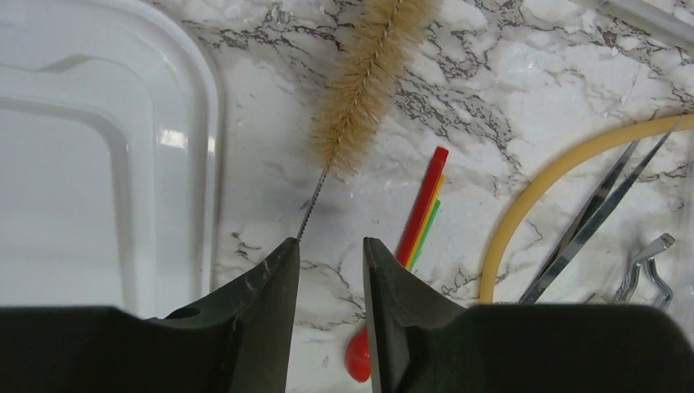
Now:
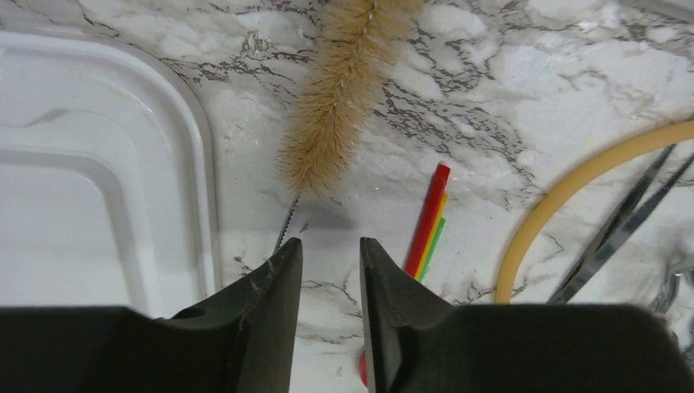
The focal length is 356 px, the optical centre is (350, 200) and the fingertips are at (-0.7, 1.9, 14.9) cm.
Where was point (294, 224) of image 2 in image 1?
[296, 200]
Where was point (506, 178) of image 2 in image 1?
[496, 164]
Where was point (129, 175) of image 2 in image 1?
[140, 135]
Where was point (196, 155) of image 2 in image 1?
[210, 119]
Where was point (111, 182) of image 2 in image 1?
[121, 143]
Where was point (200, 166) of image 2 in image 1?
[212, 131]
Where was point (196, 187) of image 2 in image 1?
[205, 152]
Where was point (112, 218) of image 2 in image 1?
[116, 181]
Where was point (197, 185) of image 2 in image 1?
[207, 150]
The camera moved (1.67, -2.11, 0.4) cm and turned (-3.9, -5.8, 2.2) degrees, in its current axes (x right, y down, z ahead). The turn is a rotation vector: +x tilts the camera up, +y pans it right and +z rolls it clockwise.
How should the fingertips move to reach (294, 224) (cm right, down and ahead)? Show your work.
Same point in image 1: (296, 200)
Lens distortion: small
Without the rotation = (296, 200) rotated by (3.9, 5.8, -2.2) degrees = (332, 177)
Disparity in y = 177 - 224 = -47 px
Pixels from centre = 177 - 200 = -23 px
Depth = (focal length * move down - pixels from centre * move ahead) / disparity = (356 * (-2.11) - (-23) * 0.4) / (-47) = (-751.16 - (-9.2)) / (-47) = -741.96 / (-47) = 15.8 cm
Right of the camera = (x - centre x) * depth / focal length = (294 - 350) * 15.8 / 356 = -2.5 cm
Down from the camera = (y - centre y) * depth / focal length = (224 - 200) * 15.8 / 356 = 1.1 cm
From the fingertips = (right, down, depth) - fingertips = (-2.5, 1.1, 15.8) - (-0.7, 1.9, 14.9) = (-1.8, -0.8, 0.9) cm
Between the fingers? maybe
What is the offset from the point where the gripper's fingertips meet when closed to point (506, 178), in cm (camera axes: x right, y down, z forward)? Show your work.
Same point in image 1: (496, 164)
Lens distortion: small
Without the rotation = (496, 164) rotated by (3.9, 5.8, -2.2) degrees = (540, 130)
Disparity in y = 130 - 178 = -48 px
Pixels from centre = 130 - 200 = -70 px
Depth = (focal length * move down - pixels from centre * move ahead) / disparity = (356 * (-2.11) - (-70) * 0.4) / (-48) = (-751.16 - (-28)) / (-48) = -723.16 / (-48) = 15.1 cm
Right of the camera = (x - centre x) * depth / focal length = (506 - 350) * 15.1 / 356 = 6.6 cm
Down from the camera = (y - centre y) * depth / focal length = (178 - 200) * 15.1 / 356 = -0.9 cm
From the fingertips = (right, down, depth) - fingertips = (6.6, -0.9, 15.1) - (-0.7, 1.9, 14.9) = (7.3, -2.8, 0.2) cm
Between the fingers? no
